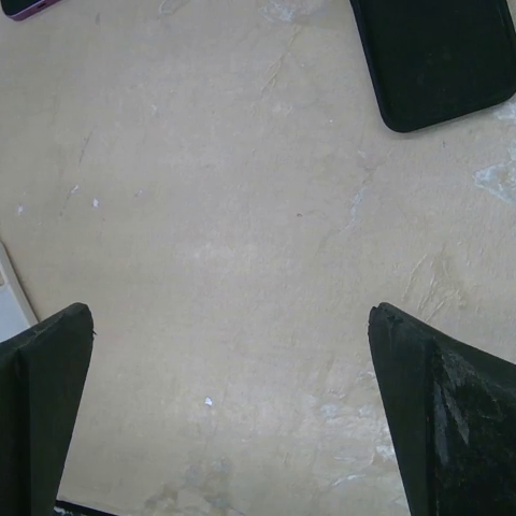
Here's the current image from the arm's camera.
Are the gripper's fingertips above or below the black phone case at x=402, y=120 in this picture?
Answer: below
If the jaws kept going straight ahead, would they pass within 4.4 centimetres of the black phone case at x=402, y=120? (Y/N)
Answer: N
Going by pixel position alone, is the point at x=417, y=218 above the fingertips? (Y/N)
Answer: Y
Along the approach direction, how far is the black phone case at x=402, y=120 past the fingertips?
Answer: about 15.1 centimetres
